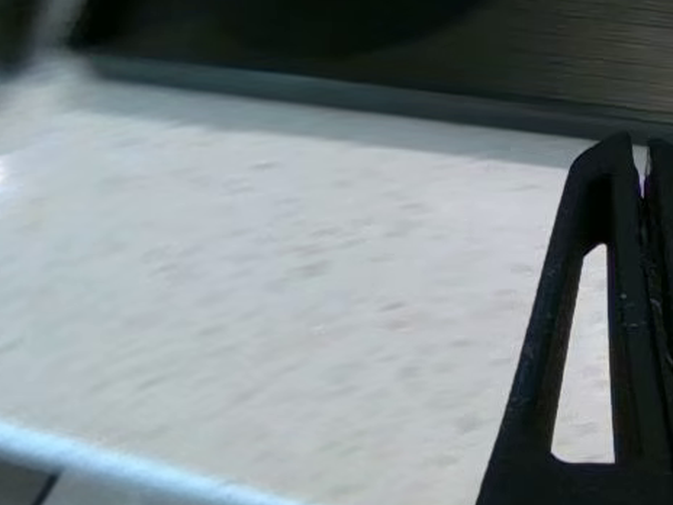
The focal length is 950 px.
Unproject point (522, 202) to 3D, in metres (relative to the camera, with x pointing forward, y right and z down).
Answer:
(0.277, 0.055, -0.015)

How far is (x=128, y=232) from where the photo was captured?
29.5 cm

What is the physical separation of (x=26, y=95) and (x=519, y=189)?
0.16 meters

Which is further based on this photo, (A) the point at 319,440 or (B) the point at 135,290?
(B) the point at 135,290

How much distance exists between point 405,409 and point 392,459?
13 mm

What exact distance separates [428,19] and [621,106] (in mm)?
71

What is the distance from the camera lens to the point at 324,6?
0.32 meters

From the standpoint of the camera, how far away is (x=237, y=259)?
0.936 feet

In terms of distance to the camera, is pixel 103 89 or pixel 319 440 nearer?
pixel 319 440

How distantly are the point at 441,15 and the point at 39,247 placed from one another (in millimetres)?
140

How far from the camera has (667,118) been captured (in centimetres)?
27.0

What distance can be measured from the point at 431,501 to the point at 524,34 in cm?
14.9

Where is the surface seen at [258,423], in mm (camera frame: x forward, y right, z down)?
(263, -19, 45)

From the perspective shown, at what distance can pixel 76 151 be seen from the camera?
31.1 centimetres

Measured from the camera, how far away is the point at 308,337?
0.27 meters

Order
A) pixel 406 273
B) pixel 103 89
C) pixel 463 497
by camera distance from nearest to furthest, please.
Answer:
pixel 463 497, pixel 406 273, pixel 103 89

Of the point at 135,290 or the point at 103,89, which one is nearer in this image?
the point at 135,290

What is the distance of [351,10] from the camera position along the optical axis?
0.31m

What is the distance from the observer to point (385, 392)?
10.22 inches

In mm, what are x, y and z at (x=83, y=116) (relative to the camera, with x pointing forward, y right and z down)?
(316, -76, -43)

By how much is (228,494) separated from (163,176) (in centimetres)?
9.9

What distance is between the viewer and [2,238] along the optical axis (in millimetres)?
301

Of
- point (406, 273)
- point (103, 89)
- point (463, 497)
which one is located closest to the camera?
point (463, 497)
